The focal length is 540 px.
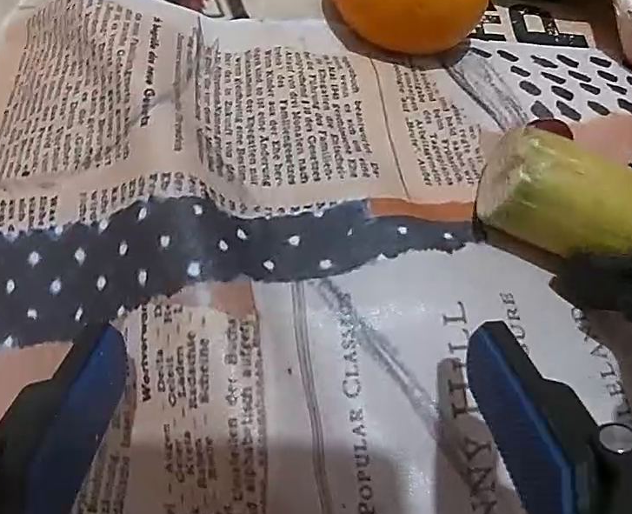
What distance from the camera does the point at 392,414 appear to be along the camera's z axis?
0.440ft

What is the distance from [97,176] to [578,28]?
0.769 feet

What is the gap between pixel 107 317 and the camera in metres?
0.142

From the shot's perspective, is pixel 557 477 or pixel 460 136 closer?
pixel 557 477

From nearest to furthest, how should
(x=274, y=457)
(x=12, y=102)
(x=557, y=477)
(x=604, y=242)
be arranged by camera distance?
(x=557, y=477)
(x=274, y=457)
(x=604, y=242)
(x=12, y=102)

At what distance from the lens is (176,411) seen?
0.125m

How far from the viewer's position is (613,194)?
0.466ft

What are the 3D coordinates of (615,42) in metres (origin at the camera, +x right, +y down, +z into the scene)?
(0.157, -0.106, 0.230)

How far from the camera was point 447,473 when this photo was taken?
0.417 feet

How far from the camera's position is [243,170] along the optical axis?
16.7 centimetres

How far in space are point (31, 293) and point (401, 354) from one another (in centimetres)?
10.9

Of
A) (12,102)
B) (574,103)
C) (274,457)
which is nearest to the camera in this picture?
(274,457)

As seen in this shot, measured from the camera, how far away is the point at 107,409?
102 mm

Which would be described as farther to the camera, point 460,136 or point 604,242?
point 460,136

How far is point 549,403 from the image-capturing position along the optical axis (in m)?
0.086

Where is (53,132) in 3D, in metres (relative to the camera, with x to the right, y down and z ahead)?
(-0.087, -0.039, 0.158)

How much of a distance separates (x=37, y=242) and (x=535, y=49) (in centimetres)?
22.3

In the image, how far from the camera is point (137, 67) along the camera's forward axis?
6.23 inches

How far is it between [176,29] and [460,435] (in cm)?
17.0

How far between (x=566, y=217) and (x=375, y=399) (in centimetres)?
7.6

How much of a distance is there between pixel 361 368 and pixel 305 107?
0.303ft

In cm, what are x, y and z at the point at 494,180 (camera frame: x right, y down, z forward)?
(5.8, -2.4, 16.4)

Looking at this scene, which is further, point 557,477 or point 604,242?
point 604,242
